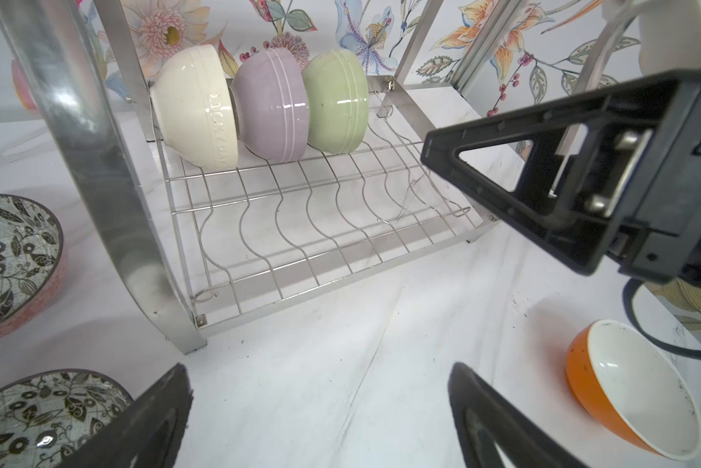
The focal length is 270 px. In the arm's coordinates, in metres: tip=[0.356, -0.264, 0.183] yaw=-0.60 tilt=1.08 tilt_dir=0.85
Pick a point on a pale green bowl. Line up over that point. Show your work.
Pale green bowl: pixel (333, 74)
Going straight down, the gripper lands at: (273, 407)
Gap right in the picture ≈ 0.027 m
Gap up in the picture ≈ 0.280 m
Picture right, in the arm's axes = (cos(yaw), sin(yaw)) = (cos(-0.60), sin(-0.60)) = (0.825, -0.565)
Picture up, in the arm's axes = (-sin(yaw), cos(yaw)) = (0.565, 0.825)
Move = gap right · picture right + gap up · picture up = 0.027 · (0.825, -0.565) + 0.280 · (0.565, 0.825) = (0.180, 0.216) m
Target = tip + move = (0.356, -0.264) + (0.180, 0.216) = (0.536, -0.048) m
Distance to move = √(0.180² + 0.216²) = 0.281 m
Lined up already (within 0.02 m)? 0.281 ≥ 0.02, so no
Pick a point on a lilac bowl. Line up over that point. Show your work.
Lilac bowl: pixel (267, 87)
Going straight down, the gripper lands at: (273, 407)
Gap right in the picture ≈ -0.039 m
Gap up in the picture ≈ 0.240 m
Picture right, in the arm's axes = (cos(yaw), sin(yaw)) = (cos(-0.60), sin(-0.60)) = (0.825, -0.565)
Picture up, in the arm's axes = (-sin(yaw), cos(yaw)) = (0.565, 0.825)
Move = gap right · picture right + gap up · picture up = -0.039 · (0.825, -0.565) + 0.240 · (0.565, 0.825) = (0.103, 0.220) m
Target = tip + move = (0.356, -0.264) + (0.103, 0.220) = (0.459, -0.044) m
Distance to move = √(0.103² + 0.220²) = 0.243 m
Lined up already (within 0.02 m)? 0.243 ≥ 0.02, so no
